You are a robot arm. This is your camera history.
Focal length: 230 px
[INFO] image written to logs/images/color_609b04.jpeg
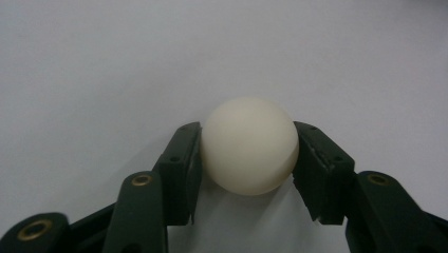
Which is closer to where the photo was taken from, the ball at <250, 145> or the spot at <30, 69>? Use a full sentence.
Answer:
Between the ball at <250, 145> and the spot at <30, 69>, the one closer to the camera is the ball at <250, 145>.
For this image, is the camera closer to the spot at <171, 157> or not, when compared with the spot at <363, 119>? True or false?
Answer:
True
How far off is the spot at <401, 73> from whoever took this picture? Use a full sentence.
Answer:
The spot at <401, 73> appears at a camera distance of 17.0 centimeters.
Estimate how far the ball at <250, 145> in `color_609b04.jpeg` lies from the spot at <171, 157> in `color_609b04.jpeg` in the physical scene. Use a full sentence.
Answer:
Between the spot at <171, 157> in `color_609b04.jpeg` and the ball at <250, 145> in `color_609b04.jpeg`, the distance is 2.6 centimeters.
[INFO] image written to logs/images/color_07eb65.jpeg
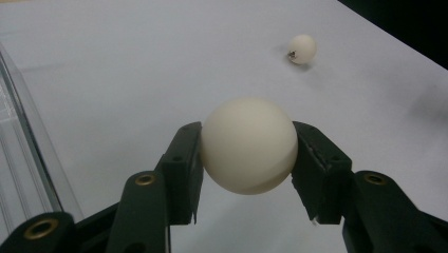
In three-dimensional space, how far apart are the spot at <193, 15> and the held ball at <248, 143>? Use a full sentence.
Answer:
The held ball at <248, 143> lies at a distance from the spot at <193, 15> of about 33.0 centimeters.
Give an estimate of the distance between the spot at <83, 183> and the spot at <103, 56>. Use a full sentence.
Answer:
Measured point to point, the spot at <83, 183> and the spot at <103, 56> are 15.0 centimeters apart.
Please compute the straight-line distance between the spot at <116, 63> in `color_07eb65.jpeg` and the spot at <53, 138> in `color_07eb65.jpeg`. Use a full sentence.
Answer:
Between the spot at <116, 63> in `color_07eb65.jpeg` and the spot at <53, 138> in `color_07eb65.jpeg`, the distance is 10.5 centimeters.
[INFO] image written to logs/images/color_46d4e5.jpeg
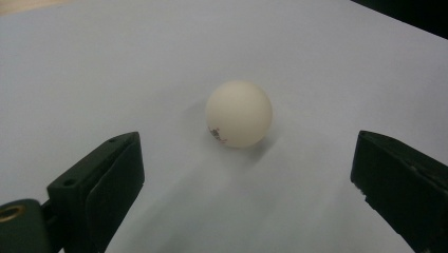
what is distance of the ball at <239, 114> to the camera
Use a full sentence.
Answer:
In this image, the depth of the ball at <239, 114> is roughly 12.2 centimeters.
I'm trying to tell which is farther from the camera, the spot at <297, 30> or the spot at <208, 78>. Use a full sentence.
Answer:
Of the two, the spot at <297, 30> and the spot at <208, 78>, the farther is the spot at <297, 30>.
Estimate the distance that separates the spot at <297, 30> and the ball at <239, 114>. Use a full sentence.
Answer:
Taking depth into account, the spot at <297, 30> and the ball at <239, 114> are 17.5 centimeters apart.
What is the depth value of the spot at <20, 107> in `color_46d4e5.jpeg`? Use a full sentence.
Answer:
In camera coordinates, the spot at <20, 107> in `color_46d4e5.jpeg` has a depth of 14.9 centimeters.
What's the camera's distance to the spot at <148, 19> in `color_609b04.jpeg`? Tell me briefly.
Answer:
The depth of the spot at <148, 19> in `color_609b04.jpeg` is 16.0 centimeters.
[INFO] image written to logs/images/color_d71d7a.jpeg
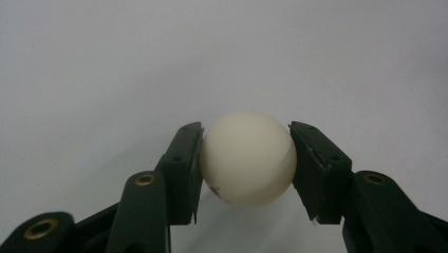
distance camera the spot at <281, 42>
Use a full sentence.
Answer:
The camera sees the spot at <281, 42> at a depth of 21.6 centimeters.
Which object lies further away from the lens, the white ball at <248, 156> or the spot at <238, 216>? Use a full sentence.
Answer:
Looking at the white ball at <248, 156> and the spot at <238, 216>, the one further back is the spot at <238, 216>.
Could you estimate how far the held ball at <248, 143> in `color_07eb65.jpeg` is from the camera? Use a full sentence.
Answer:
Seen from the camera, the held ball at <248, 143> in `color_07eb65.jpeg` lies at a depth of 7.0 centimeters.
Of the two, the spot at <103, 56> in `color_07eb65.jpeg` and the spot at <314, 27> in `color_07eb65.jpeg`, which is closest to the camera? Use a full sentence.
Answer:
Between the spot at <103, 56> in `color_07eb65.jpeg` and the spot at <314, 27> in `color_07eb65.jpeg`, the one more in the foreground is the spot at <103, 56> in `color_07eb65.jpeg`.
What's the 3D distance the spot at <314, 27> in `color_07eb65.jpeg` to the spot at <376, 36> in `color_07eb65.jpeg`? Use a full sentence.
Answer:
The spot at <376, 36> in `color_07eb65.jpeg` lies at a distance from the spot at <314, 27> in `color_07eb65.jpeg` of about 14.5 centimeters.
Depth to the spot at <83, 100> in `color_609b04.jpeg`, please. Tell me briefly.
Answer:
The spot at <83, 100> in `color_609b04.jpeg` sits 11.9 centimeters from the camera.
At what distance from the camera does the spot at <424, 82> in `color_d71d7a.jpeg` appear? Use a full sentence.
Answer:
The spot at <424, 82> in `color_d71d7a.jpeg` appears at a camera distance of 20.9 centimeters.
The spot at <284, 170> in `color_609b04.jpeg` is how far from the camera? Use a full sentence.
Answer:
Measured from the camera, the spot at <284, 170> in `color_609b04.jpeg` is 8.0 centimeters away.
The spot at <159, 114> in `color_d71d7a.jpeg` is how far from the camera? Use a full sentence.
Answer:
Measured from the camera, the spot at <159, 114> in `color_d71d7a.jpeg` is 16.0 centimeters away.
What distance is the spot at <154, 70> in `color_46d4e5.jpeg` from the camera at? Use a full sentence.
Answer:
From the lens, the spot at <154, 70> in `color_46d4e5.jpeg` is about 18.5 centimeters away.
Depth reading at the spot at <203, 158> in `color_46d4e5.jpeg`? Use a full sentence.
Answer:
Along the camera's viewing axis, the spot at <203, 158> in `color_46d4e5.jpeg` is 14.1 centimeters out.
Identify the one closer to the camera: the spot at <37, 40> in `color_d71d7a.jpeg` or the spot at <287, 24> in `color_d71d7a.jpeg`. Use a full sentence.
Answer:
Between the spot at <287, 24> in `color_d71d7a.jpeg` and the spot at <37, 40> in `color_d71d7a.jpeg`, the nearer to the camera turns out to be the spot at <37, 40> in `color_d71d7a.jpeg`.
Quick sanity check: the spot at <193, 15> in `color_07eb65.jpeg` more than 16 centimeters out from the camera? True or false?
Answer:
True
